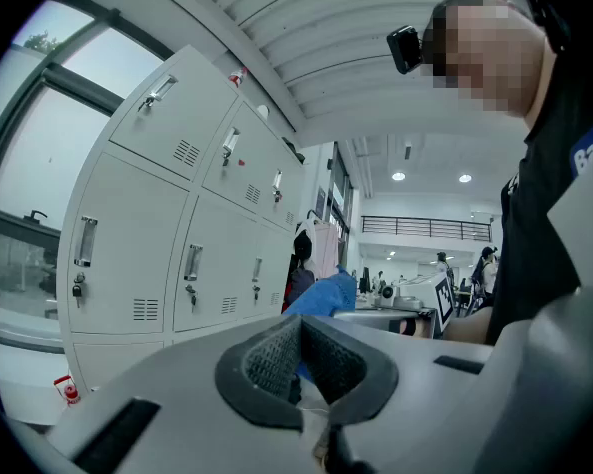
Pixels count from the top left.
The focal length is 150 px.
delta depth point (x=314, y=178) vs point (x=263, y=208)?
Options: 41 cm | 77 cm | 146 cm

146 cm

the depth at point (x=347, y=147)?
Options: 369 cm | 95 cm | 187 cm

369 cm

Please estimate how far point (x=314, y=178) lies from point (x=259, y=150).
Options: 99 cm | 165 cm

165 cm

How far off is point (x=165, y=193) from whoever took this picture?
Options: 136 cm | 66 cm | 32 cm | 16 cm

32 cm

